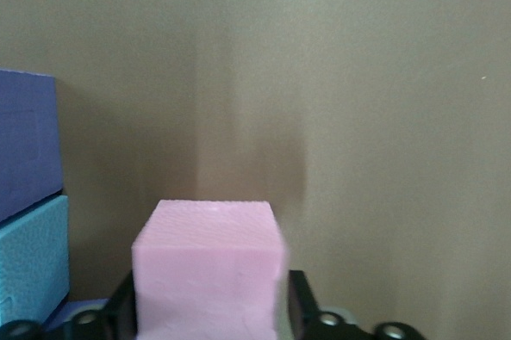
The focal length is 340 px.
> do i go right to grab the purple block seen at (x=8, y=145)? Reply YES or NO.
NO
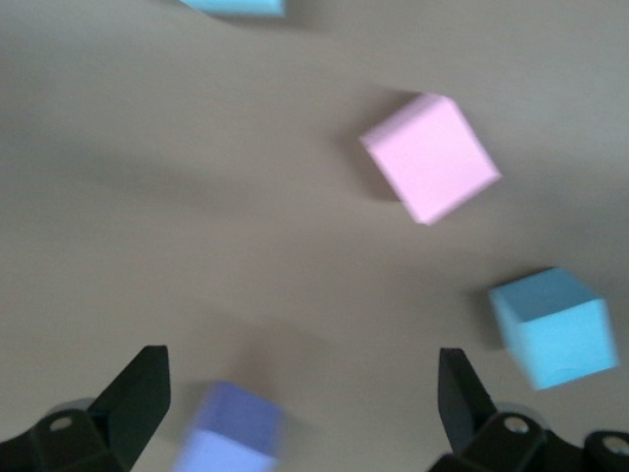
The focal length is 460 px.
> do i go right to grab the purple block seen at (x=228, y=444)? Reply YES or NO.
NO
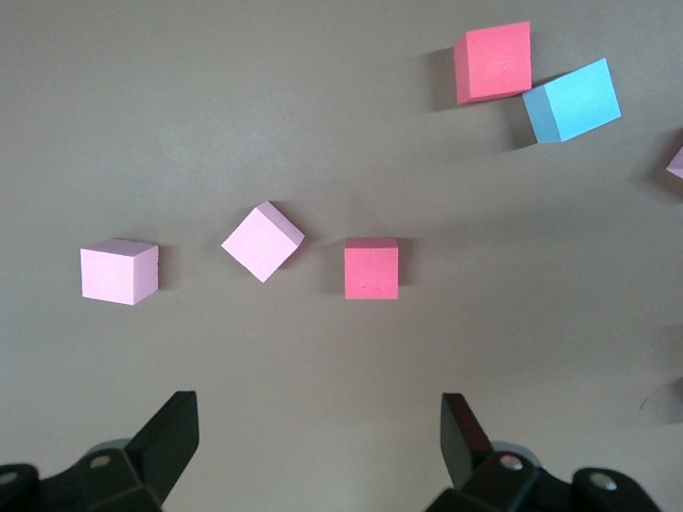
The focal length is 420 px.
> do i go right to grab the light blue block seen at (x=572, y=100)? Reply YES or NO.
YES
